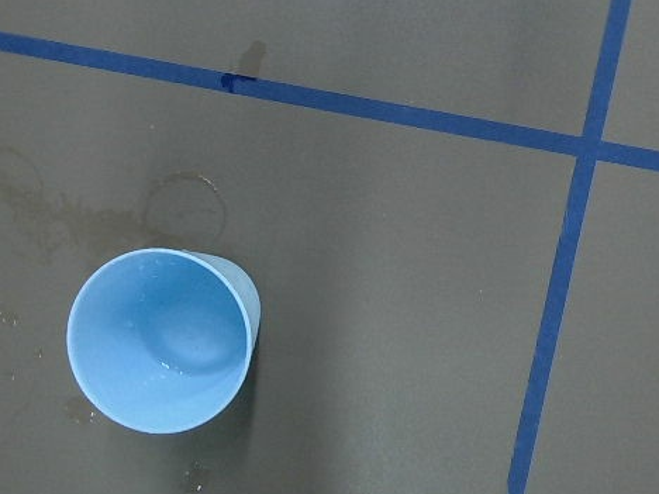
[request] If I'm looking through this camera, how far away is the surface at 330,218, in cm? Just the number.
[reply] 34.4
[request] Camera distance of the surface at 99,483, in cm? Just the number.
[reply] 36.3
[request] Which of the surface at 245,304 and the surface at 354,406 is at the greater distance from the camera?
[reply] surface at 354,406
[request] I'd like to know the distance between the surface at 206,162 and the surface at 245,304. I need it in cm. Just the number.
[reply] 8.9
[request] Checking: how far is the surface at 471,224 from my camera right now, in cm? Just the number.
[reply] 34.0
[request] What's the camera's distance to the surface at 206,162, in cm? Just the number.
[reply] 34.6
